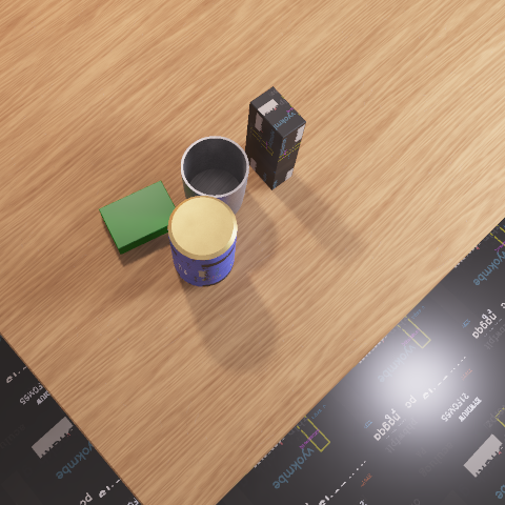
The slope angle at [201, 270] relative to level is 90 degrees.
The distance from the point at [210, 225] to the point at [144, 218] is 5 inches.
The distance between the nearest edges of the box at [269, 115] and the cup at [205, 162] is 1 inch.
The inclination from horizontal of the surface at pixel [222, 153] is 88 degrees.
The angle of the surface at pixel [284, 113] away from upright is 90 degrees.
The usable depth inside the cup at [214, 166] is 3 inches.
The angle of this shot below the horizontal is 71 degrees.
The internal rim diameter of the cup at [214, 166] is 3 inches.
